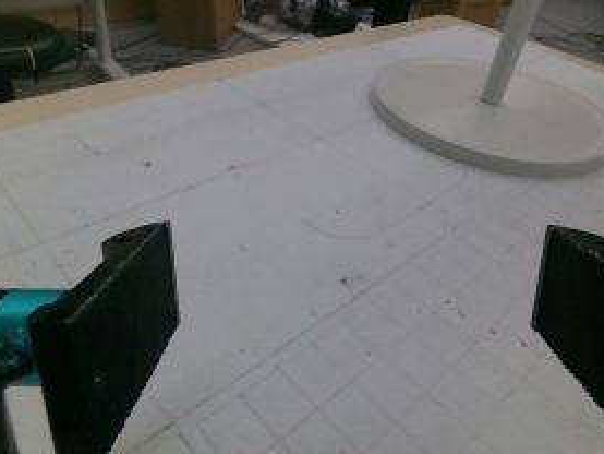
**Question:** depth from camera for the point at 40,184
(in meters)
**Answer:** Around 0.282 m.

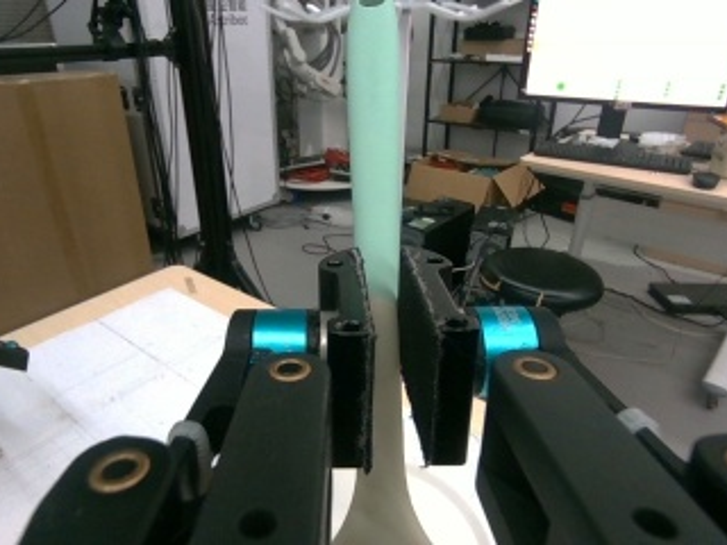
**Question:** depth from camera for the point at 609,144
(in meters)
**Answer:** Around 1.746 m.

